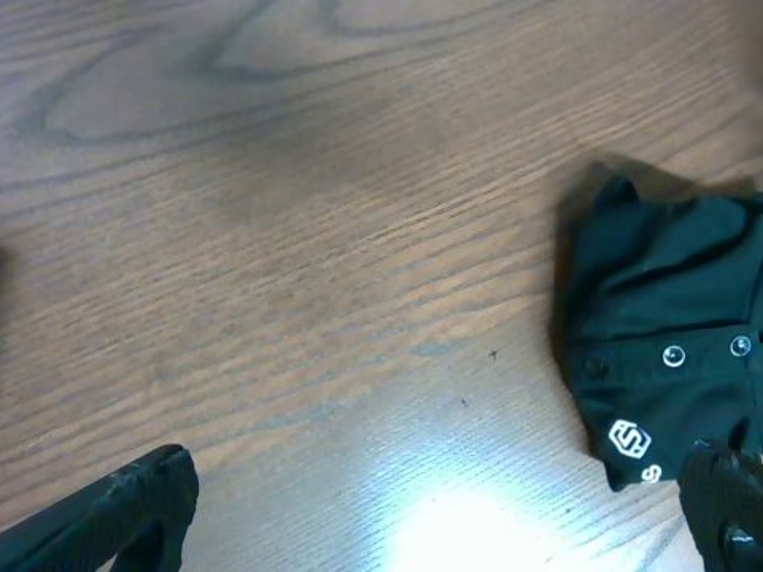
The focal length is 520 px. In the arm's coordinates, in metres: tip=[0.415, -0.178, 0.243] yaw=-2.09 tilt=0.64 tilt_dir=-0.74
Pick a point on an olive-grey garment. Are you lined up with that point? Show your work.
Olive-grey garment: pixel (724, 296)
Spot straight below the gripper: (373, 397)
Gap right in the picture ~ 0.216 m
Gap up in the picture ~ 0.067 m
Picture right, in the arm's axes = (cos(yaw), sin(yaw)) = (cos(-2.09), sin(-2.09)) = (-0.496, -0.868)
Picture up, in the arm's axes = (-sin(yaw), cos(yaw)) = (0.868, -0.496)
Move = gap right * picture right + gap up * picture up = 0.216 * (-0.496, -0.868) + 0.067 * (0.868, -0.496) = (-0.049, -0.221) m
Target = tip + move = (0.415, -0.178) + (-0.049, -0.221) = (0.366, -0.399) m
Distance to move = sqrt((-0.049)**2 + (-0.221)**2) = 0.226 m
Lined up (within 0.02 m)? 0.226 >= 0.02, so no
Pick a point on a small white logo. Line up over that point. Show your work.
Small white logo: pixel (628, 436)
Spot straight below the gripper: (373, 397)
Gap right in the picture ~ 0.157 m
Gap up in the picture ~ -0.021 m
Picture right, in the arm's axes = (cos(yaw), sin(yaw)) = (cos(-2.09), sin(-2.09)) = (-0.496, -0.868)
Picture up, in the arm's axes = (-sin(yaw), cos(yaw)) = (0.868, -0.496)
Move = gap right * picture right + gap up * picture up = 0.157 * (-0.496, -0.868) + (-0.021) * (0.868, -0.496) = (-0.096, -0.126) m
Target = tip + move = (0.415, -0.178) + (-0.096, -0.126) = (0.319, -0.304) m
Distance to move = sqrt((-0.096)**2 + (-0.126)**2) = 0.158 m
Lined up already (within 0.02 m)? 0.158 >= 0.02, so no
